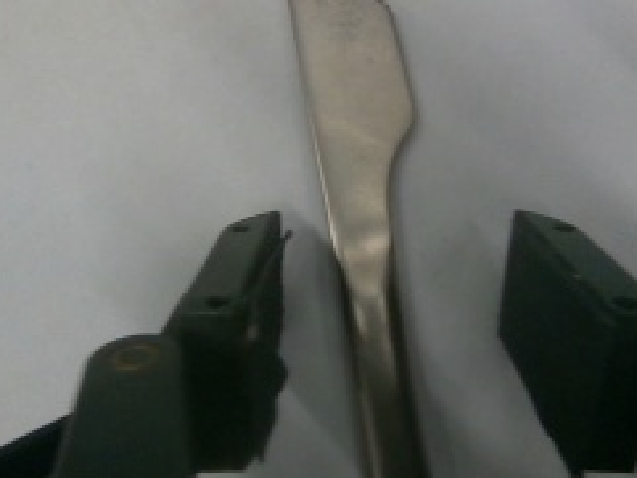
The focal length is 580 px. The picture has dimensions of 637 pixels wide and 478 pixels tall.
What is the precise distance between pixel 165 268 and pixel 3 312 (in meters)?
0.032

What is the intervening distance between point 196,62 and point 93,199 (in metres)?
0.035

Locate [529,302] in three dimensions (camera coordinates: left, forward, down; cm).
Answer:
(-3.1, 8.3, 0.9)

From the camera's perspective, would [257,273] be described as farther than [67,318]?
No

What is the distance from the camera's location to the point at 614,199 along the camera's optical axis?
4.33 inches

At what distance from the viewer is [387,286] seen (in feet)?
0.357

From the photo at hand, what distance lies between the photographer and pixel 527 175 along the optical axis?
0.366 ft

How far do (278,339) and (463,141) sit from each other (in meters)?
0.053

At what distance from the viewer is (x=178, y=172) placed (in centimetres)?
11.5

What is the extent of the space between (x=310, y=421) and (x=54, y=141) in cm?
7.5

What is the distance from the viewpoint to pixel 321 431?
0.106m

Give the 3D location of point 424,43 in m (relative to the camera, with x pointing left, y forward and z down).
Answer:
(-0.022, 0.116, -0.040)

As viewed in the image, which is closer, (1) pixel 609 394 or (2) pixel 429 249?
(1) pixel 609 394

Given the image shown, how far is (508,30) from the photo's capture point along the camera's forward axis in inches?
4.58

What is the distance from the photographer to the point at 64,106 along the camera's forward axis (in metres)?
0.118

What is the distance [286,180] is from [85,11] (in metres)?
0.057

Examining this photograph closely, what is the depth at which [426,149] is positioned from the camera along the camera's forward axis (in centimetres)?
11.3

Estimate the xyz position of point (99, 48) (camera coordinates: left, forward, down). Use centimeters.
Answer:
(4.5, 12.0, -4.0)

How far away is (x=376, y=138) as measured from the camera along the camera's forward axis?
11.3cm
